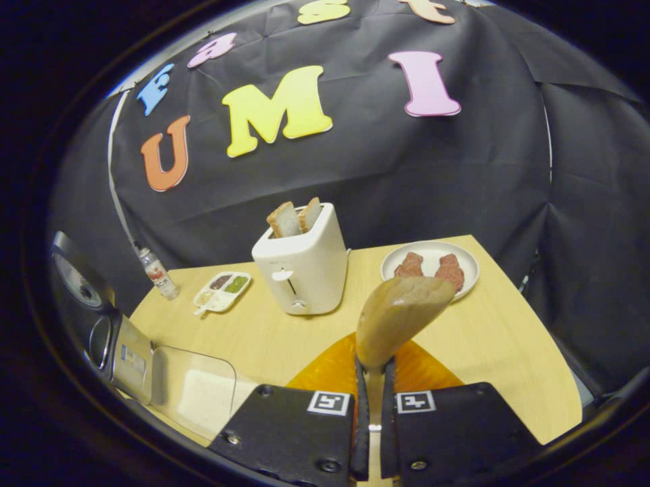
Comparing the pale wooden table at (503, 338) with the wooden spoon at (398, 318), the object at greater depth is the pale wooden table.
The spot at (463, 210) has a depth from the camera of 566 mm.
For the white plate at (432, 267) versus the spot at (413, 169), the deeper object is the spot at (413, 169).
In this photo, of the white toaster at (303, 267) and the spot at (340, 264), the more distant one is the spot at (340, 264).
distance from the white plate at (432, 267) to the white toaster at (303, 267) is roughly 263 mm
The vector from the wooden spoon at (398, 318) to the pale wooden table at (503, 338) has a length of 295 mm.
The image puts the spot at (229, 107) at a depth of 555 mm.
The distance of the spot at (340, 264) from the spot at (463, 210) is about 446 mm.
